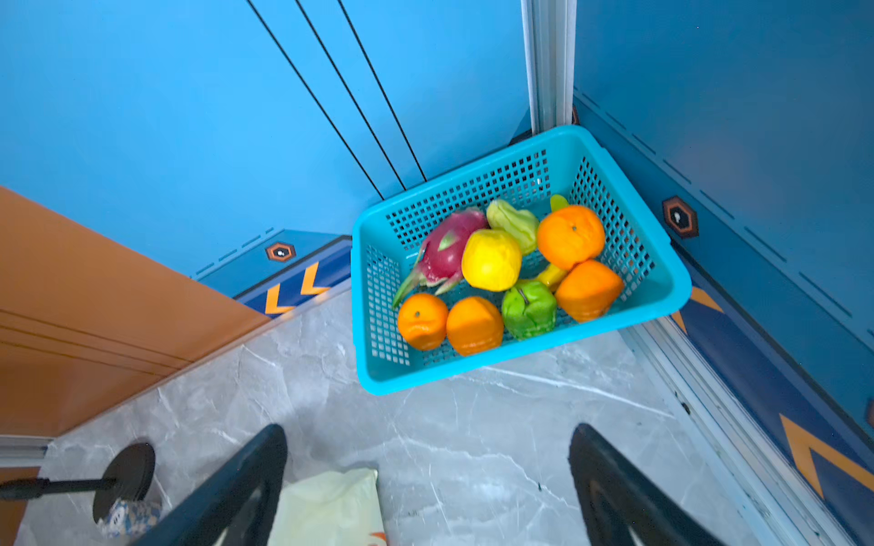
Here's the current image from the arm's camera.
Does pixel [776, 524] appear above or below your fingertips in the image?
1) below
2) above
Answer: 1)
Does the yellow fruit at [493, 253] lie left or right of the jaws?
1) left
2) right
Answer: 2)
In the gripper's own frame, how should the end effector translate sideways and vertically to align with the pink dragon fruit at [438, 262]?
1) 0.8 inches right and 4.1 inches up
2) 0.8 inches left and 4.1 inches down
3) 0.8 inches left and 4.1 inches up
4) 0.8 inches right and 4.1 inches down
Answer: 4)
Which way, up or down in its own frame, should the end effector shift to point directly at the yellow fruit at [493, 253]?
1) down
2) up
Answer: 1)
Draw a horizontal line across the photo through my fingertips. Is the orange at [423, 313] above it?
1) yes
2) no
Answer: 1)
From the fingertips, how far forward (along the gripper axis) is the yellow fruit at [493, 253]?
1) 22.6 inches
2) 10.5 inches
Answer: 2)
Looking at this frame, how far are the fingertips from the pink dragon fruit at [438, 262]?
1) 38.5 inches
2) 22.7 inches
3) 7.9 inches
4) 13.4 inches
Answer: 4)
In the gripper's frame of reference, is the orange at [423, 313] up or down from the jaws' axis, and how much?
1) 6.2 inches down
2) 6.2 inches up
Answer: 1)
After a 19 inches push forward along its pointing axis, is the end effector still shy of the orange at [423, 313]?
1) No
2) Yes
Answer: 1)
